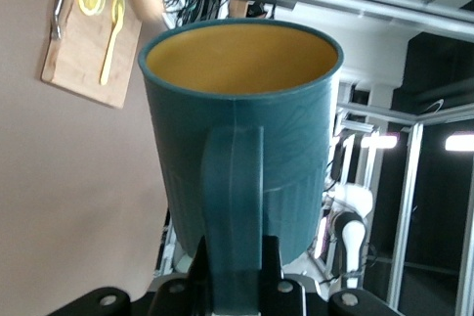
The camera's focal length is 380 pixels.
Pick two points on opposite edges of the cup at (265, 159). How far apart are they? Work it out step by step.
Actual span ≈ 6.5 cm
Edge pixels: (164, 180), (329, 146)
Apparent span = √((329 − 164)² + (180 − 146)²) = 168 px
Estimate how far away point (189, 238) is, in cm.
15.9
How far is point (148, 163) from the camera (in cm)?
130.6
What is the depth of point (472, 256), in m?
1.26
